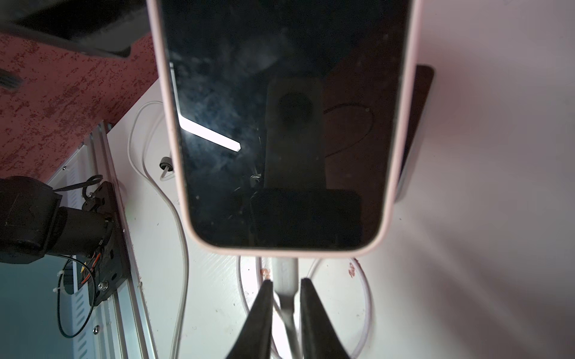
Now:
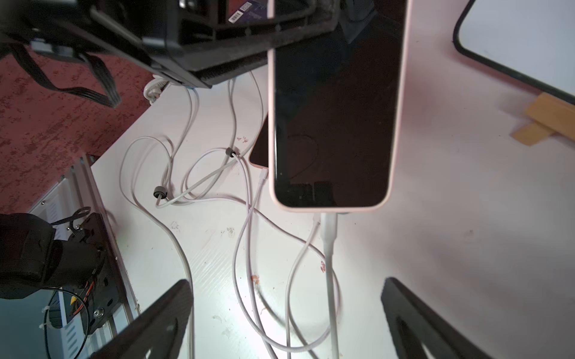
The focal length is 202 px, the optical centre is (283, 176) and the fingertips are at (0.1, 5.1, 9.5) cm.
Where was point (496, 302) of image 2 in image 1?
out of view
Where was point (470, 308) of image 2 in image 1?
out of view
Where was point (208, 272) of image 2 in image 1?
[213, 258]
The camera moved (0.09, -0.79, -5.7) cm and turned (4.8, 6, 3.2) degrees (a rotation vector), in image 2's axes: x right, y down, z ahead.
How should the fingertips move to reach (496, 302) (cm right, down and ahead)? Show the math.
In image 1: out of view, so can't triangulate
Estimated depth: about 18.4 cm
Right of the camera: about 19.5 cm
Down from the camera: about 10.8 cm
Offset = (right, down, depth) - fingertips = (19.5, 10.8, 18.4) - (0.1, 5.1, 9.5) = (19.4, 5.7, 8.9) cm
Would closing now pinch that exact spot? no
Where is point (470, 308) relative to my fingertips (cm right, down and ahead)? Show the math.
In image 1: out of view, so can't triangulate
Estimated depth: about 18.8 cm
Right of the camera: about 17.5 cm
Down from the camera: about 11.5 cm
Offset = (right, down, depth) - fingertips = (17.5, 11.5, 18.8) - (0.1, 5.1, 9.5) = (17.4, 6.4, 9.3) cm
Would closing now pinch that exact spot? no
